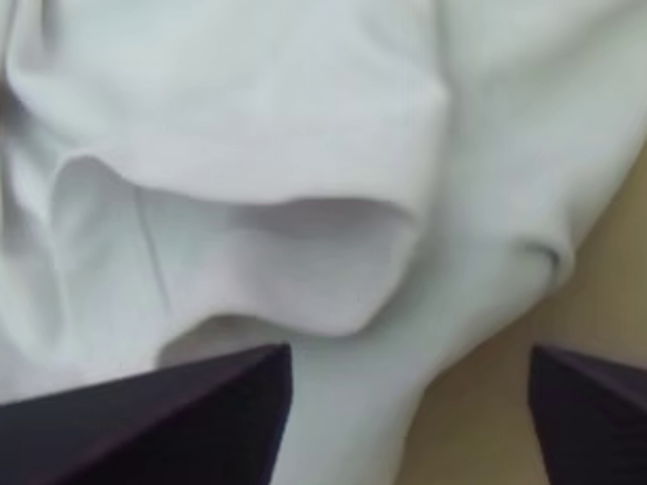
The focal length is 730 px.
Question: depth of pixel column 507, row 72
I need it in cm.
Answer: 21.5

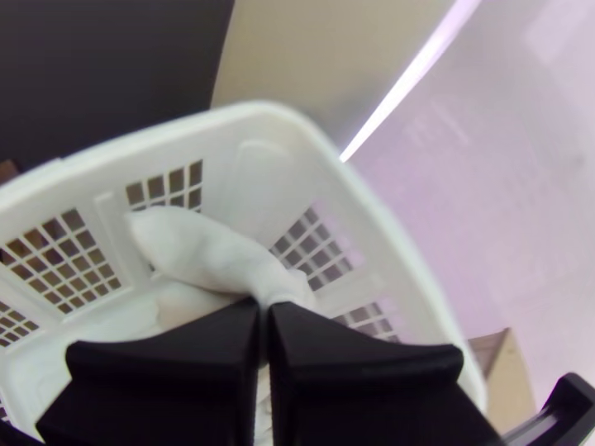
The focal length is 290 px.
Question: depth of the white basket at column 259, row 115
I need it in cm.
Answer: 26.9

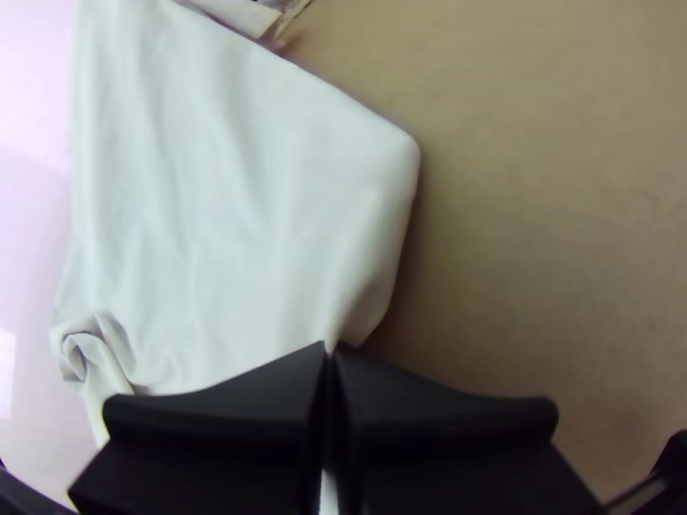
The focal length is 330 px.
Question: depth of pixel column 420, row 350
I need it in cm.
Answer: 12.6

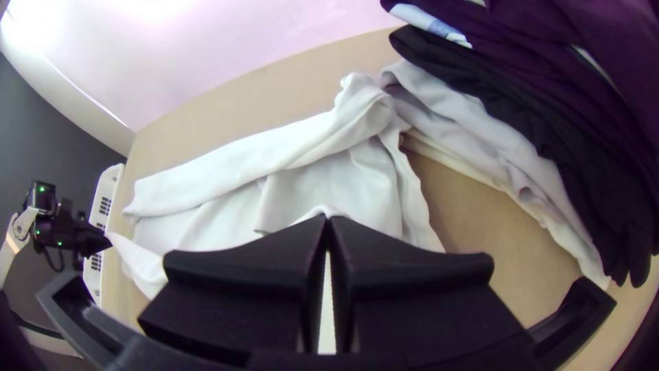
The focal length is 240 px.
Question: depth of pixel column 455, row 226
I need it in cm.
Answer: 18.3

